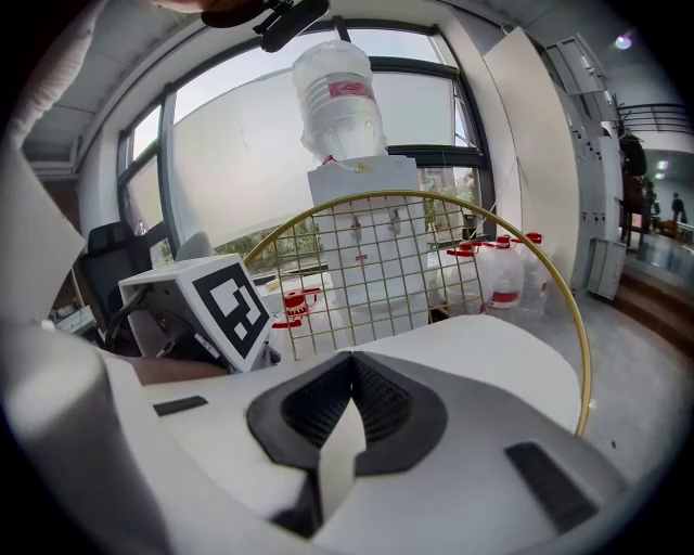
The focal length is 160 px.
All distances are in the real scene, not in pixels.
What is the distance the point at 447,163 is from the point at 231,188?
1.543 metres

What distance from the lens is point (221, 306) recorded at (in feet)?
0.244

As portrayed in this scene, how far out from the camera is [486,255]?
0.646 meters

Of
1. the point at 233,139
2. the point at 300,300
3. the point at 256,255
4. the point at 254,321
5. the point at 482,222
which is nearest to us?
the point at 254,321

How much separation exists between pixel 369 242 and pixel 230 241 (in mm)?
1173

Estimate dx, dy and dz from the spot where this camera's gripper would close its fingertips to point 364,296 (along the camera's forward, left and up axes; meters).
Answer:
(0.363, -0.051, -0.012)

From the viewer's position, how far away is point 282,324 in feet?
1.220

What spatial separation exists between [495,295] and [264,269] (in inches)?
59.92

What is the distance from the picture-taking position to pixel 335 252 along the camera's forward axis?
0.427 m

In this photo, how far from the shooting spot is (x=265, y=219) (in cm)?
104.7

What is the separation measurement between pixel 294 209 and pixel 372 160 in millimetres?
820

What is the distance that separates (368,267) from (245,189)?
1103mm

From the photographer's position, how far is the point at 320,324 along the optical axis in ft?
1.456

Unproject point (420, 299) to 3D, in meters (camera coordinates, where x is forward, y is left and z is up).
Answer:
(0.482, -0.219, -0.080)

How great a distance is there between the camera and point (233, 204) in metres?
0.991

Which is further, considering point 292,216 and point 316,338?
point 292,216

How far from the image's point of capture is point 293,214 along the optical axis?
1.051 m

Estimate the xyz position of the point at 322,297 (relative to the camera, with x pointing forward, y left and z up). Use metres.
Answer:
(0.536, 0.090, -0.078)

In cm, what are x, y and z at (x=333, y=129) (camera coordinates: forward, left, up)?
(37.6, 4.7, 41.2)

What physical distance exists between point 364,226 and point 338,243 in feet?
0.261

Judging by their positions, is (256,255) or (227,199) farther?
(227,199)

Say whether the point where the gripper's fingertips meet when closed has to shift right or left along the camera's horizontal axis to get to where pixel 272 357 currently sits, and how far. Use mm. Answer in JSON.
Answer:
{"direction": "left", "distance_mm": 48}

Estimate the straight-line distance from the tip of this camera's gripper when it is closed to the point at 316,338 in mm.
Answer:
348

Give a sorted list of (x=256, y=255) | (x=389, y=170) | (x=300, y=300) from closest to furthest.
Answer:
(x=256, y=255)
(x=389, y=170)
(x=300, y=300)

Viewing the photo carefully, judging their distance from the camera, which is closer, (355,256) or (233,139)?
(355,256)

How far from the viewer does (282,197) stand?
1009 mm

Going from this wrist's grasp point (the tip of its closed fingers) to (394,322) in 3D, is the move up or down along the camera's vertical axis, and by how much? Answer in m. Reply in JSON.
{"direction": "down", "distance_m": 0.098}
